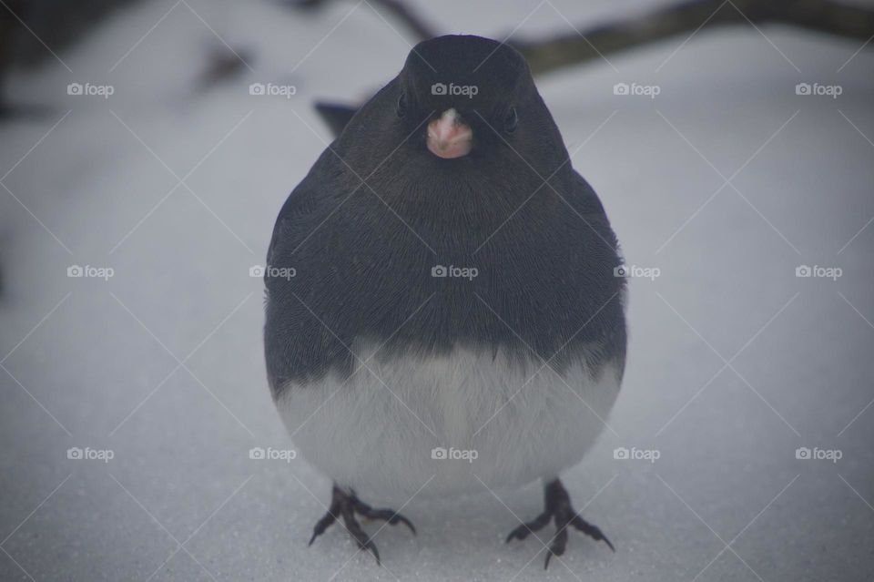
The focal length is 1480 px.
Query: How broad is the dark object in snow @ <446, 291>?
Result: about 7cm
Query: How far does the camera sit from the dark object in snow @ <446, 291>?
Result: about 30cm
